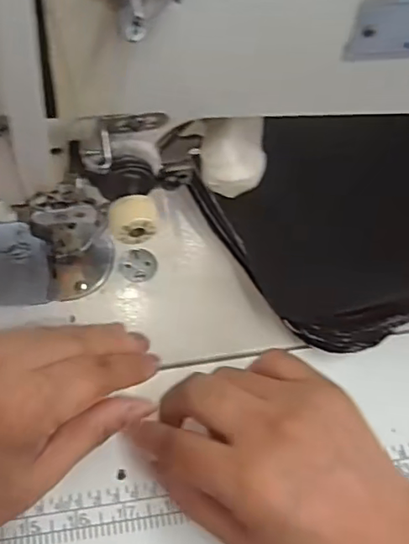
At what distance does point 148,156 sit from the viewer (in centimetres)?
23.6

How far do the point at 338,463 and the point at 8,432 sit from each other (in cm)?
13.8

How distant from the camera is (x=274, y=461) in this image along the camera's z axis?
23.1cm

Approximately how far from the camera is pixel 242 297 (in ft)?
1.17

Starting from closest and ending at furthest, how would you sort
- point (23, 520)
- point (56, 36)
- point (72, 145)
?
point (56, 36), point (72, 145), point (23, 520)

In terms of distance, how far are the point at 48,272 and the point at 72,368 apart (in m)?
0.14

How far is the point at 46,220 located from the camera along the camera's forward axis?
0.28 metres

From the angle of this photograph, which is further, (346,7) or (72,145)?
(72,145)

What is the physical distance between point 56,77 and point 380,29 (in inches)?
4.35

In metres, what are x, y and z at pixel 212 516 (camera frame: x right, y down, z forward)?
(0.004, 0.114, 0.254)

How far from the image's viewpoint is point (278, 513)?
8.89 inches

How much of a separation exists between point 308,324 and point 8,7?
0.23 meters

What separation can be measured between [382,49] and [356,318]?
16.1cm

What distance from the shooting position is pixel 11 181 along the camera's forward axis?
240mm

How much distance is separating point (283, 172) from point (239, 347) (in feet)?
0.40

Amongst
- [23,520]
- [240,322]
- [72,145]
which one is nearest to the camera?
[72,145]

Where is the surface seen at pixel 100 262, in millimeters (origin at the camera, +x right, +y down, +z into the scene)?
(-67, -5, 355)

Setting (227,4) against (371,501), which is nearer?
(227,4)

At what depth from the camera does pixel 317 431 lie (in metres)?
0.25

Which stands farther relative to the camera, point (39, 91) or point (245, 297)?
point (245, 297)

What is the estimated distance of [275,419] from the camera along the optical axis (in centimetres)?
24.1

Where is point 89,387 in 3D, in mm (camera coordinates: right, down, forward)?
(-48, 48, 224)

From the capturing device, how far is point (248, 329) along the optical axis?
34.5 centimetres
